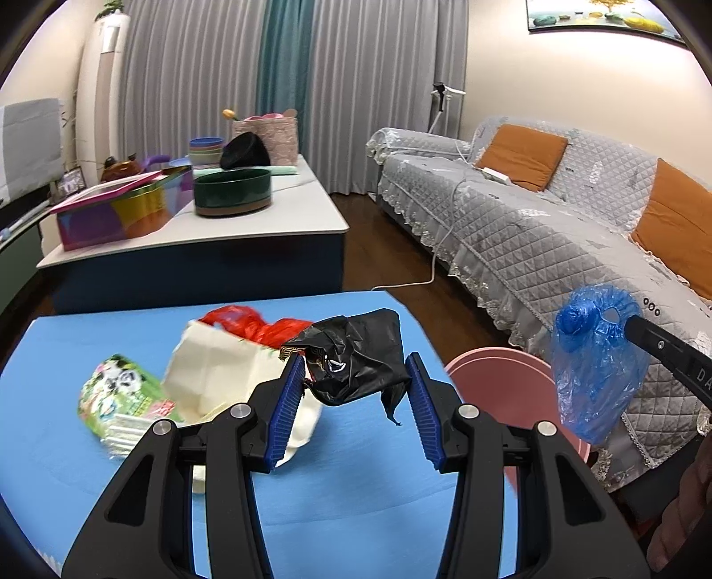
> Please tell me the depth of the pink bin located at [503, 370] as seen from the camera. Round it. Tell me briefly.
Roughly 38 centimeters from the viewpoint.
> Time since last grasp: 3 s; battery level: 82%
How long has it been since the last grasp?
3 seconds
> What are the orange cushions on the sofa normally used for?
Leaning on or resting comfortably
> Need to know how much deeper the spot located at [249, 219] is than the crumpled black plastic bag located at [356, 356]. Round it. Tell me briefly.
By about 26 centimeters.
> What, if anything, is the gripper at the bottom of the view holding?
It is holding a crumpled black plastic bag between its two jaws.
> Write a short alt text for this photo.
A living room with a quilted grey sofa, a table with a blue top, and grippers handling plastic bags.
